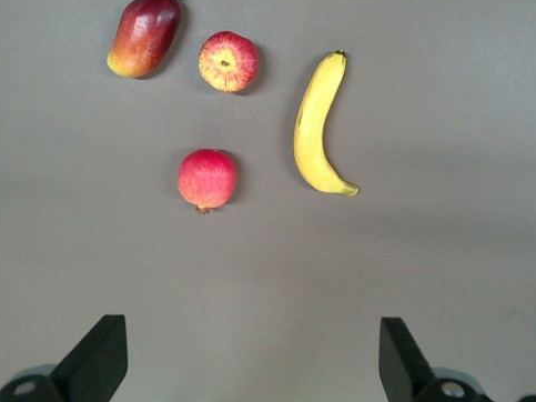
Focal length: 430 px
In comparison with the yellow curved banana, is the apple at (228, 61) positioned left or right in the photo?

left

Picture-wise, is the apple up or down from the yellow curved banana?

up

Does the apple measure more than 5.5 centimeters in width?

yes

